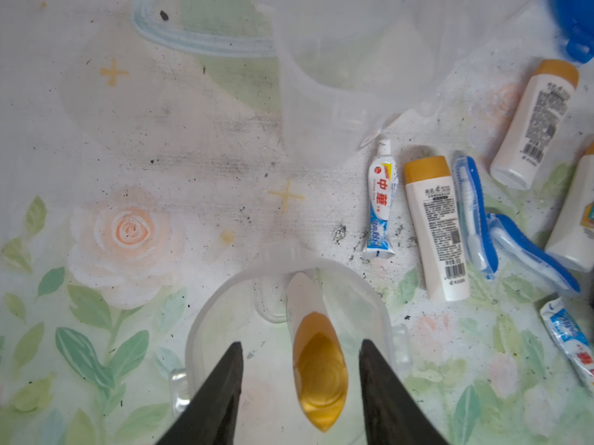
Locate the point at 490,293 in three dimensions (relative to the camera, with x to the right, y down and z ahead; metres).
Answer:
(0.188, 0.064, 0.238)

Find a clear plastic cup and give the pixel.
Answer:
[209,308]

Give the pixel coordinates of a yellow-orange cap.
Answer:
[318, 370]

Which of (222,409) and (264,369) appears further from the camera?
(264,369)

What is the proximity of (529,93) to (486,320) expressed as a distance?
20.6 cm

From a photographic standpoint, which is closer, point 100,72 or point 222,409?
point 222,409

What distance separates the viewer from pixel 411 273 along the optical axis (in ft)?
0.766

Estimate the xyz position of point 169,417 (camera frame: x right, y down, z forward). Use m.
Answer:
(-0.108, 0.154, 0.219)

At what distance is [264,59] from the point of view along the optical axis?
0.231m

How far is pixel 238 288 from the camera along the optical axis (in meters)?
0.224

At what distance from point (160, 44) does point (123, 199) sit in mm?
136

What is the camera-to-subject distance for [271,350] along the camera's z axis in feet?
0.736

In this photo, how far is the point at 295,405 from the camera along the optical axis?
0.224 metres

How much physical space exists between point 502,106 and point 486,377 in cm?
24.9

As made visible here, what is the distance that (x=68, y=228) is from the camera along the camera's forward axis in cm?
21.8

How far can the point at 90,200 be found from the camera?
0.721ft

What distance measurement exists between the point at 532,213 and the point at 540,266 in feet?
0.164

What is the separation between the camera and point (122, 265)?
220 mm

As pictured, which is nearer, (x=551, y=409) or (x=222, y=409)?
(x=222, y=409)
